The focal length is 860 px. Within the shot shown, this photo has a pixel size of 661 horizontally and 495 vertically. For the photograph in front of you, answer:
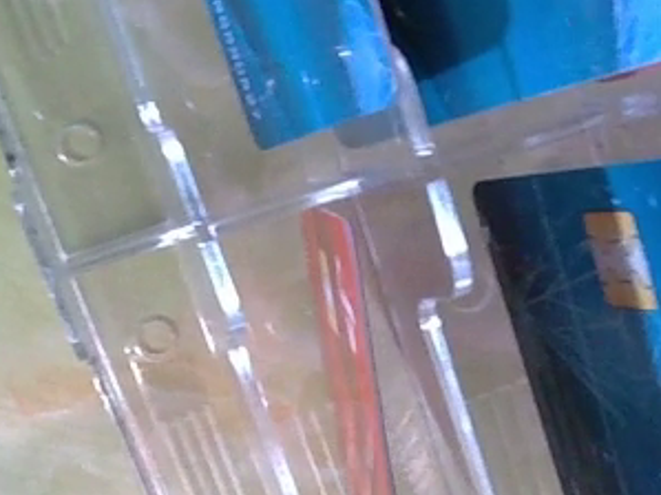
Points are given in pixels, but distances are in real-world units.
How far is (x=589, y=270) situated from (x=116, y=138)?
0.093m

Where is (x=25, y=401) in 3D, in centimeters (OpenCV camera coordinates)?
(-5.5, 2.8, 15.9)

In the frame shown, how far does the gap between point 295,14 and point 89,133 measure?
6.8 cm

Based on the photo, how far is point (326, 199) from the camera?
0.511ft

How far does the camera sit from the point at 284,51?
10.6cm

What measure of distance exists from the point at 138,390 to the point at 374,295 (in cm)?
4.7

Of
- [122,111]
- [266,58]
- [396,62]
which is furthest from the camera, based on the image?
[122,111]

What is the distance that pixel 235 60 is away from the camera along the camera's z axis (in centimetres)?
12.6

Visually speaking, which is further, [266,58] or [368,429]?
[368,429]

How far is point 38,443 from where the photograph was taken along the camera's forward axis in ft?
0.524

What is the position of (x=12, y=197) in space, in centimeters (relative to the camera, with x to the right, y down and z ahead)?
(-5.5, -0.8, 15.5)

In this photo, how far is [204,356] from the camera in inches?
6.32

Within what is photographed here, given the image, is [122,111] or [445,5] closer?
[445,5]

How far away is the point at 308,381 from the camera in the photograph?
16.2cm

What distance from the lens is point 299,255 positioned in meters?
0.159

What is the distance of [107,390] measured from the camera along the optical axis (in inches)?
6.29

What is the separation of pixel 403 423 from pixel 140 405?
0.160 feet
